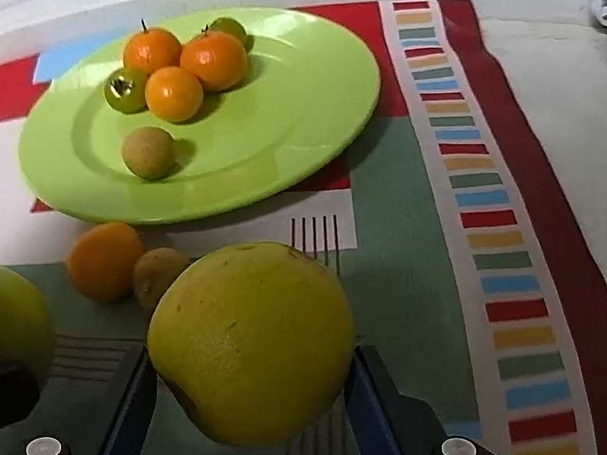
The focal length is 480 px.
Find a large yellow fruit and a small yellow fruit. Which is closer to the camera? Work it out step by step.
Large yellow fruit: at (253, 336), depth ≈ 9.7 cm
Small yellow fruit: at (157, 269), depth ≈ 18.4 cm
Depths: 9.7 < 18.4
Answer: large yellow fruit
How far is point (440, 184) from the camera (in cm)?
22.1
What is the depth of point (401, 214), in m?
0.21
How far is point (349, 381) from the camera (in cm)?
10.7
